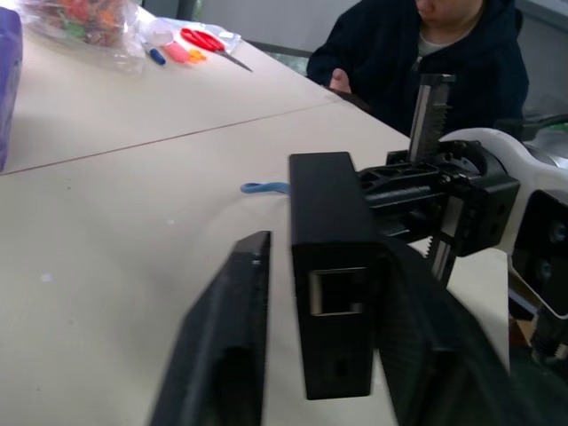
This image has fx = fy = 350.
Query: Using depth, how far is point (457, 307) from point (71, 237)? Reply in plain English.
Result: That's roughly 23.8 centimetres.
Query: Using depth, how far is point (367, 370) from point (430, 133)? Reply in plain English.
Result: That's roughly 10.6 centimetres.
Query: Using depth, how far is point (286, 119) from point (165, 64)? Reply in plain English.
Result: That's roughly 19.6 centimetres.
Query: does point (165, 64) sit closer to the lens than point (20, 57) does
Answer yes or no.
Result: No.
Query: the depth at point (286, 119)? Reply in plain English.
Result: Close to 53.4 centimetres.
Query: Camera-wise, point (71, 237) or point (457, 307), which is closer? Reply in plain English.
Result: Should be point (457, 307).
Query: Along the viewing direction, how far away is point (367, 370)? Reply in plain English.
Result: It's roughly 9.3 centimetres from the lens.
